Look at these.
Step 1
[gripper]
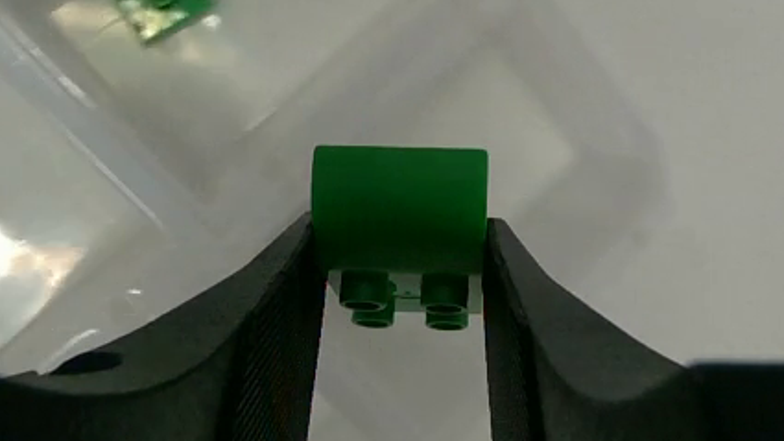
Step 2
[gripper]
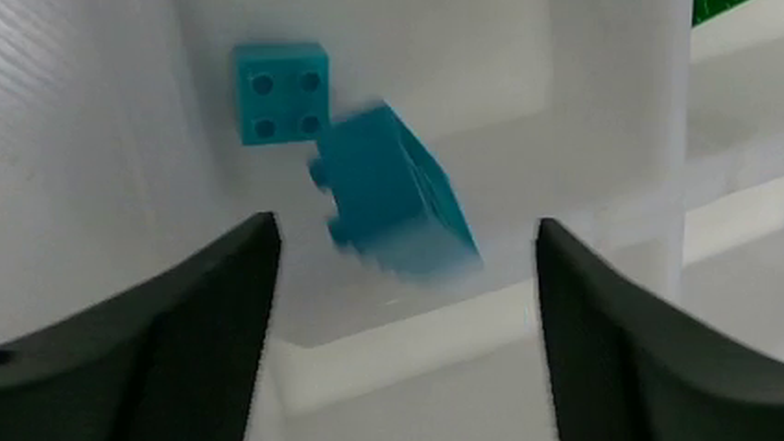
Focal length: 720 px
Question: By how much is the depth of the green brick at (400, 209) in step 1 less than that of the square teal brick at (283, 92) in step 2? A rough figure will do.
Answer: 13 cm

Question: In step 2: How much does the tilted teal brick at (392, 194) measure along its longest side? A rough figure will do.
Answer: approximately 6 cm

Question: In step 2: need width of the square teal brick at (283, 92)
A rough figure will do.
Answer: approximately 3 cm

